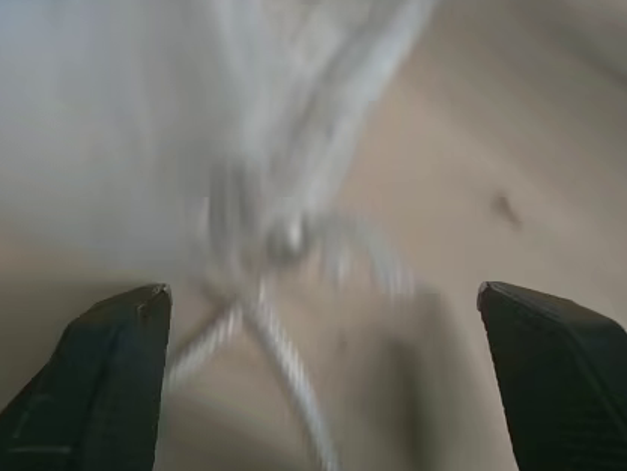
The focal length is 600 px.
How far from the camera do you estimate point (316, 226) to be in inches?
4.38

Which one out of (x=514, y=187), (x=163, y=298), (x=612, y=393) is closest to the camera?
(x=612, y=393)

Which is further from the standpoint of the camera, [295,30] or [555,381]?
[295,30]

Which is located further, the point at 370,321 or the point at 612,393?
the point at 370,321

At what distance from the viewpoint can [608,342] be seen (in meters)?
0.075

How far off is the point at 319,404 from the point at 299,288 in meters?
0.021

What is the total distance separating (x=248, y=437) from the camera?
95mm

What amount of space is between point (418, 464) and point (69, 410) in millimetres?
59

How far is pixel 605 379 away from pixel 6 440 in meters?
0.066

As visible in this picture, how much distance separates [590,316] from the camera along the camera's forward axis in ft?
0.263

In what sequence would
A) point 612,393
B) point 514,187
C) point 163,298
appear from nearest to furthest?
point 612,393 < point 163,298 < point 514,187

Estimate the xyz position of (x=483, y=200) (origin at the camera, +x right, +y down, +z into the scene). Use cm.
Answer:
(3.6, -0.7, 13.1)

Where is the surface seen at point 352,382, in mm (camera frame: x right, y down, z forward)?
(7, 26, 103)

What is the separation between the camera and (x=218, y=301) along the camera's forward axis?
0.333 ft

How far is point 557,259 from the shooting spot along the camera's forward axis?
127 mm

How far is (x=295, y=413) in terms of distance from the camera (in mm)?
97

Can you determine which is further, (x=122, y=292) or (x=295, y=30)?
(x=295, y=30)

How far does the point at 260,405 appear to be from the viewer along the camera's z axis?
0.097m

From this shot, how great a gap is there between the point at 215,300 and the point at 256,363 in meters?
0.013

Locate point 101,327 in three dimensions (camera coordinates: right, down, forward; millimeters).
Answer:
(-28, 12, 76)

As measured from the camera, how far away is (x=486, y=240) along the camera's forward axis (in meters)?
0.125

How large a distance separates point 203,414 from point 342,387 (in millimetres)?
24

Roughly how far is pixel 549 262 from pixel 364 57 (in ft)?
0.200
